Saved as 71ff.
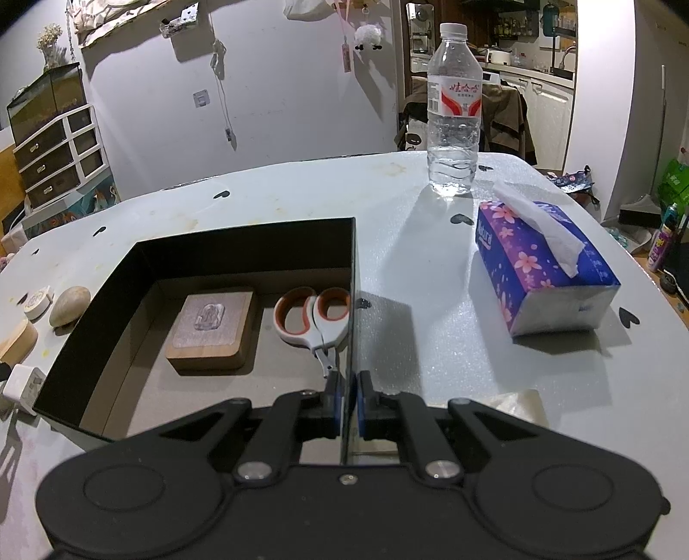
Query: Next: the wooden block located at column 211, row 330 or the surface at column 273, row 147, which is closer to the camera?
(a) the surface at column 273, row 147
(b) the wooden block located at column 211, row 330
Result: (b)
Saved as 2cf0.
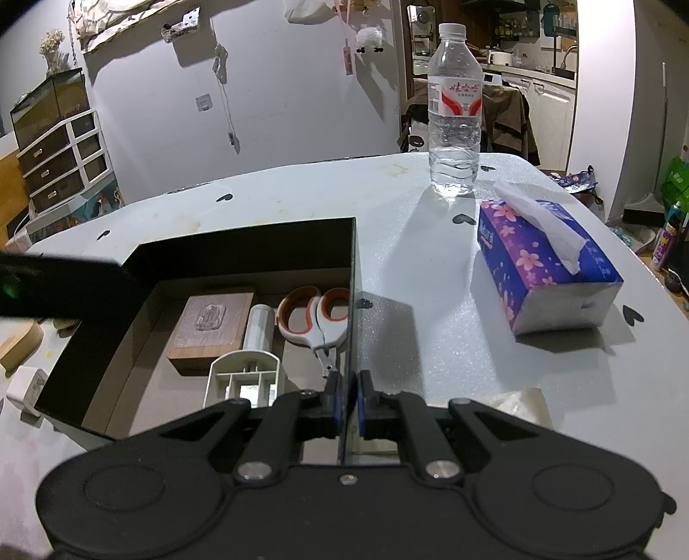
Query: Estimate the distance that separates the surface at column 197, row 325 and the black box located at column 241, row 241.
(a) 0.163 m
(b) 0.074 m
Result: (b)
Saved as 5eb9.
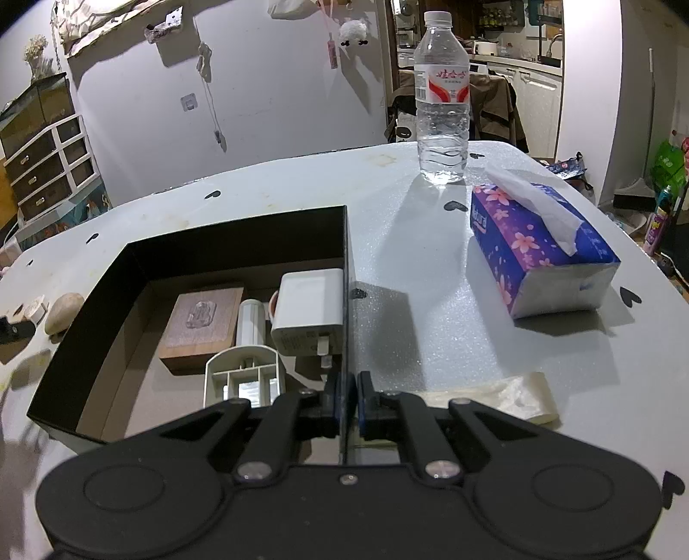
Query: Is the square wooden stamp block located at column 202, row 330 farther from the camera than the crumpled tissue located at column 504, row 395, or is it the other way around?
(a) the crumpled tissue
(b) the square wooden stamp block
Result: (b)
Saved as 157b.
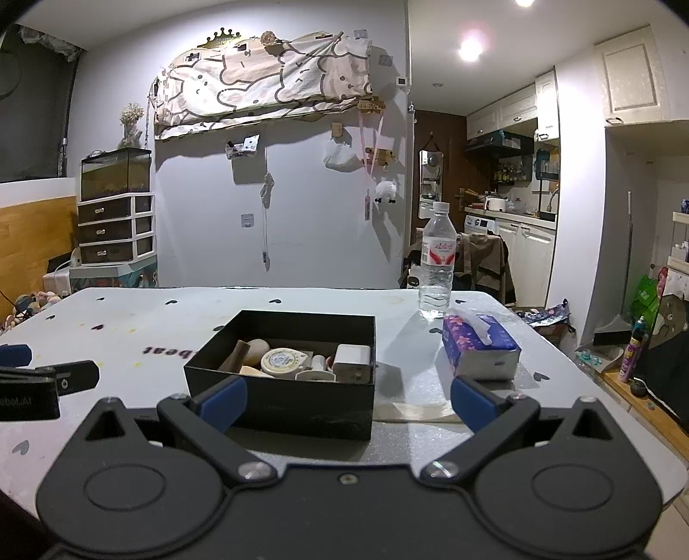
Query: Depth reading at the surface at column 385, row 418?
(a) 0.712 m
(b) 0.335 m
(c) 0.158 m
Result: (b)
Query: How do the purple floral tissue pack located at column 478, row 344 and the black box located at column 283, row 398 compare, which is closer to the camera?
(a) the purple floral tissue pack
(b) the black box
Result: (b)
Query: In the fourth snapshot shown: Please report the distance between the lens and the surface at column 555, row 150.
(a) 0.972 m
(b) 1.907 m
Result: (b)
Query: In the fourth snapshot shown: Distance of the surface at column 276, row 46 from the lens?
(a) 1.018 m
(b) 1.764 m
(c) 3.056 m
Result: (a)
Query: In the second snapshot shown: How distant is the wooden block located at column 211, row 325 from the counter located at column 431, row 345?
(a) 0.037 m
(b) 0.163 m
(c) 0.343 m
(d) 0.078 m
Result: (b)
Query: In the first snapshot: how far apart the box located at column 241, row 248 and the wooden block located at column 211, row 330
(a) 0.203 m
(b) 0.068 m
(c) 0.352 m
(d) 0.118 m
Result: (b)
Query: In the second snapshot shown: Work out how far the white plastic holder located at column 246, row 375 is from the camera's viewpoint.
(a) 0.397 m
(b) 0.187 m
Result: (b)
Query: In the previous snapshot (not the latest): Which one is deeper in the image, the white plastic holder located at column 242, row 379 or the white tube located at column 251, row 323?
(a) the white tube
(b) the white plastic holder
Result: (a)
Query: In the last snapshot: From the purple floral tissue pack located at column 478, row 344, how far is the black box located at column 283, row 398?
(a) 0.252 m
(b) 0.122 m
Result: (a)
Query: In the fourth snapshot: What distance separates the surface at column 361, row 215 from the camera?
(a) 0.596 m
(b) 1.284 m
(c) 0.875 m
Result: (b)
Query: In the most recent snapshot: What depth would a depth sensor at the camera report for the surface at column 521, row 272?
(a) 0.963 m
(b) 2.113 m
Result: (b)
